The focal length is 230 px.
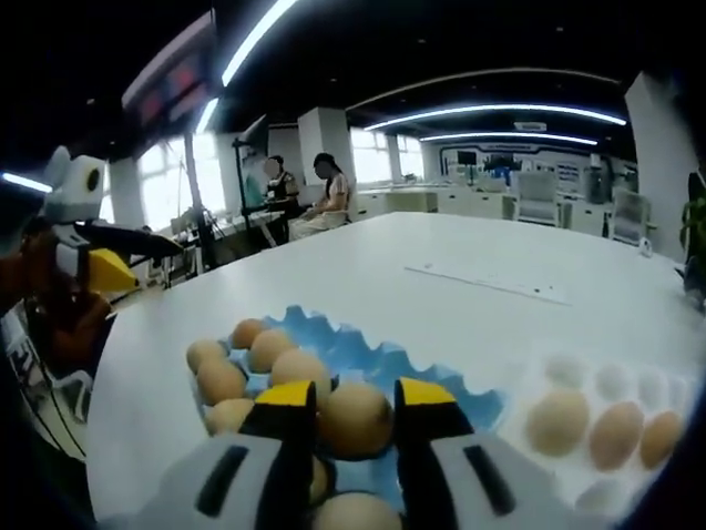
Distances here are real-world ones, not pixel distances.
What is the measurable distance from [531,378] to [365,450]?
154 millimetres

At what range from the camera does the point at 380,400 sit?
0.102 m

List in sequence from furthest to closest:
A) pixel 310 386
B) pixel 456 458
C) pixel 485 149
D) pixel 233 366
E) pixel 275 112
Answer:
pixel 485 149 > pixel 275 112 > pixel 233 366 > pixel 310 386 > pixel 456 458

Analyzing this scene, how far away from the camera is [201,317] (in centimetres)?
31.6

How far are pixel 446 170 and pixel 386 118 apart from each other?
98.83 inches

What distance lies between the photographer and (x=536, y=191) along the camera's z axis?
1.615 m

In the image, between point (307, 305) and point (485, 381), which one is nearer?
point (485, 381)

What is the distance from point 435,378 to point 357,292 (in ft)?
0.705

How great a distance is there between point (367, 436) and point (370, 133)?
6.359 m

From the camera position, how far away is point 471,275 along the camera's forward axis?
343 mm

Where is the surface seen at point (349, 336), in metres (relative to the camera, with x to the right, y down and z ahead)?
(-0.003, 0.062, 0.195)

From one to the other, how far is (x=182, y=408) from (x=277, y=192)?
8.911 feet

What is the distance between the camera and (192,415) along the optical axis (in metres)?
0.139

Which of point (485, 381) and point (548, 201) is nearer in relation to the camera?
point (485, 381)

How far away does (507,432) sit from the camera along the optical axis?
81mm

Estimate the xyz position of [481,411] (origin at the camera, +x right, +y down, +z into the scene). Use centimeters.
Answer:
(8.1, 9.2, 10.8)

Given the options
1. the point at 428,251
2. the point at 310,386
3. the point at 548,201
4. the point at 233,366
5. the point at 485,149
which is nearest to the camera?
the point at 310,386

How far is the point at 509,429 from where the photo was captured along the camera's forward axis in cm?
8.2

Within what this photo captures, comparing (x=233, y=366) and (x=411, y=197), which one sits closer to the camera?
(x=233, y=366)

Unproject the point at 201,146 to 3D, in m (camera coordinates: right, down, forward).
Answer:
(-2.814, -2.222, 3.230)

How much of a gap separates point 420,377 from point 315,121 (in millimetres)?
4493

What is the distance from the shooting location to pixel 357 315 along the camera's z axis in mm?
284

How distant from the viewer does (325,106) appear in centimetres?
361.2
